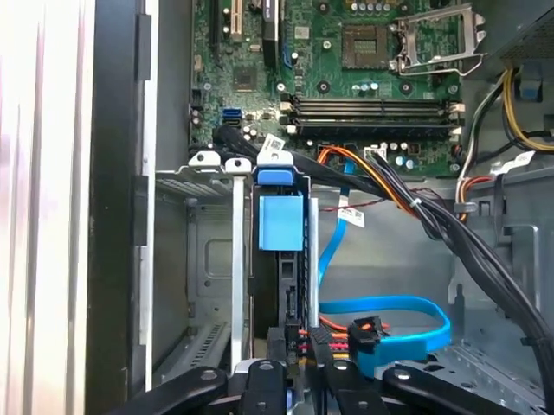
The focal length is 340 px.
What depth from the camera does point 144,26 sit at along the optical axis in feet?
0.515

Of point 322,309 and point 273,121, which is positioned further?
point 273,121

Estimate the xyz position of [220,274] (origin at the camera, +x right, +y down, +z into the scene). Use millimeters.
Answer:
(-51, 57, 318)

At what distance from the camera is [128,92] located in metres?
0.151

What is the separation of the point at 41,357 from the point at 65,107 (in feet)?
0.785

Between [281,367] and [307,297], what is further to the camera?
[307,297]

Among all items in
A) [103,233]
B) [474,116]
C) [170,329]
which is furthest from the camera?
[474,116]

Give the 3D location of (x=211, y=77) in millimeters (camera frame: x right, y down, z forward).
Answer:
(-58, -123, 310)

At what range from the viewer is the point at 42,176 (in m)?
0.327

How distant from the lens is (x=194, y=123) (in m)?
0.301

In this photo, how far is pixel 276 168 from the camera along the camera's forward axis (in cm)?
16.8

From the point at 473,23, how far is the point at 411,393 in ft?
1.022

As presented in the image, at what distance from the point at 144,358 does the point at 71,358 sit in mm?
223

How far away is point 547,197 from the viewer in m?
0.209

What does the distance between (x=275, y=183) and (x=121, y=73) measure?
0.277ft

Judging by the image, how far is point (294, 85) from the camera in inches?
12.24

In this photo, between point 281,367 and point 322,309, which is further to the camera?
point 322,309

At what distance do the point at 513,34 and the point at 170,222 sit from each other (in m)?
0.293

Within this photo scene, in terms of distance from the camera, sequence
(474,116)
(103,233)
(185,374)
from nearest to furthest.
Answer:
(185,374) → (103,233) → (474,116)

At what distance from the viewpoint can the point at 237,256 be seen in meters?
0.167

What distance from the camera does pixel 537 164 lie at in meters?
0.221

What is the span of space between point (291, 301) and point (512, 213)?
7.05 inches

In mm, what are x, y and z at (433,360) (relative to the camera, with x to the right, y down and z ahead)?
(123, 115, 266)
